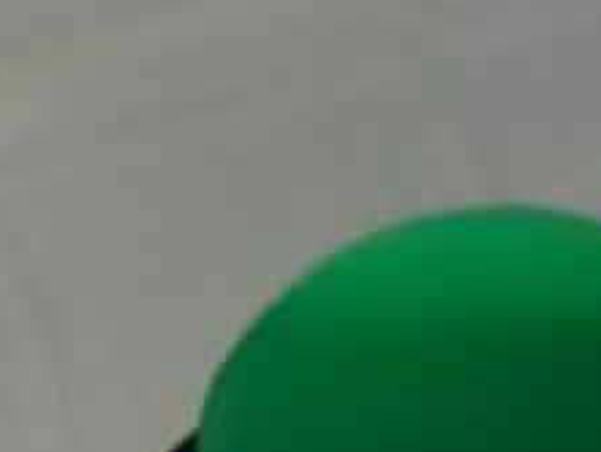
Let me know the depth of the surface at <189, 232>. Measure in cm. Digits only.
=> 41
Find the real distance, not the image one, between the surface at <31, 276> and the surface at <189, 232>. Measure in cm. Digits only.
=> 7
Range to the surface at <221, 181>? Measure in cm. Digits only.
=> 42
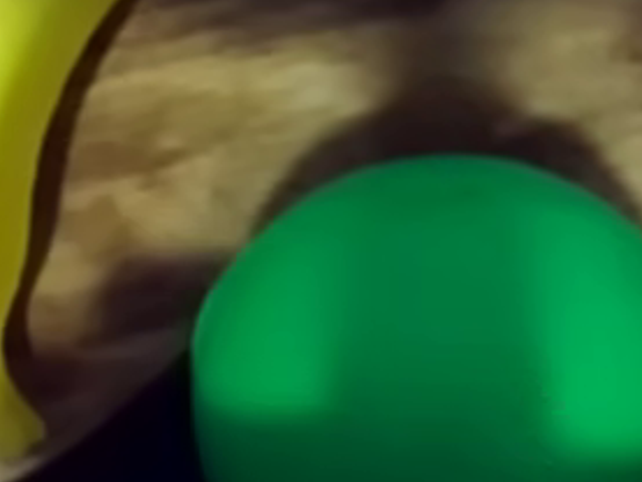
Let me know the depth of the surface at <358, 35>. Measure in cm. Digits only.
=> 14
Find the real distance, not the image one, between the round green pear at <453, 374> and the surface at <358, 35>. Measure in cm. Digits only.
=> 7
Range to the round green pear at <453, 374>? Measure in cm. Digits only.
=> 9
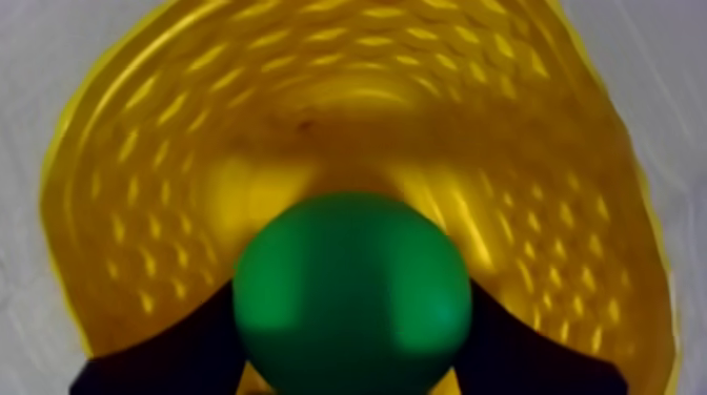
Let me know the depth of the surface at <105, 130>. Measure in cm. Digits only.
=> 12
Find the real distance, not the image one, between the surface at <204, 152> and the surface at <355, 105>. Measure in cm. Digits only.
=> 8
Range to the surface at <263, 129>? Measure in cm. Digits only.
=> 20
